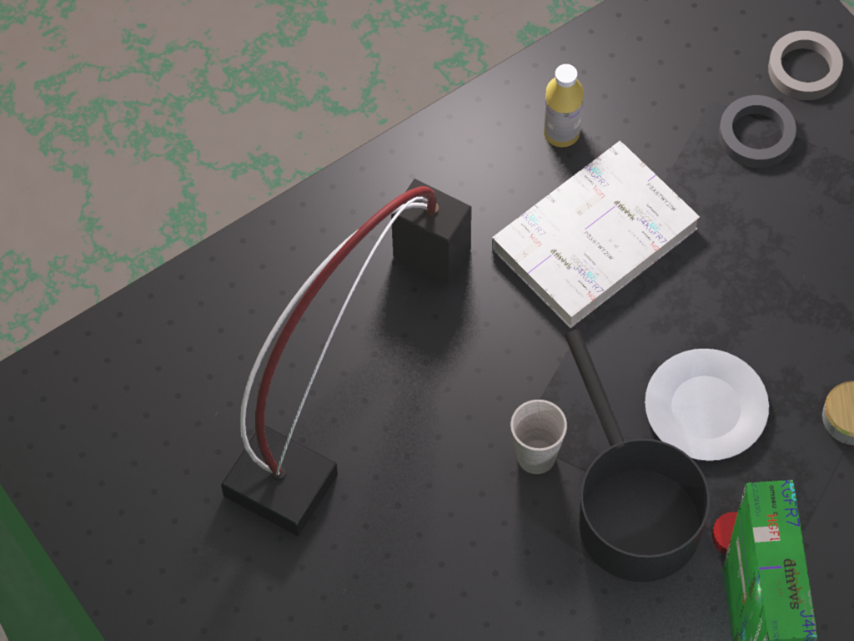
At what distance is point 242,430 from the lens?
3212mm

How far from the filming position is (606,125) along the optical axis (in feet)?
11.627

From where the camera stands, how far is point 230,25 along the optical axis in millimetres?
4739

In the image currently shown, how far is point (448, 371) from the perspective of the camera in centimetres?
336.2

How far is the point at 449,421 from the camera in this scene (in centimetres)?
332.7

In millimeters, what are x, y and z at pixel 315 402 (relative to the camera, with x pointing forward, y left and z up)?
(3342, 155, -114)

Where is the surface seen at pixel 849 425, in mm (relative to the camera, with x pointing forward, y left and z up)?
(3278, -576, -143)

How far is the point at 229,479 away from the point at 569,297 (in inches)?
21.36

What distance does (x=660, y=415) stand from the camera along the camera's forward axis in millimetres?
3314

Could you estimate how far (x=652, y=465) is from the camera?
3267mm

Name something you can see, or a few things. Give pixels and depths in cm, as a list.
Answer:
- bottle (563, 108): 343.3 cm
- pot (637, 495): 326.8 cm

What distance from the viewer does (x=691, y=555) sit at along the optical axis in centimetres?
321.8

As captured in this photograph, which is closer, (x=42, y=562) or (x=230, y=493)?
(x=42, y=562)

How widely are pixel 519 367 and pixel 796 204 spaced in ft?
1.580

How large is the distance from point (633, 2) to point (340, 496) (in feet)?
3.007

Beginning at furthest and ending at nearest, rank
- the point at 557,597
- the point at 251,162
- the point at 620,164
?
the point at 251,162 > the point at 620,164 > the point at 557,597

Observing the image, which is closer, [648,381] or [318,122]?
[648,381]

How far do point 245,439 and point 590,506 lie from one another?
476 millimetres
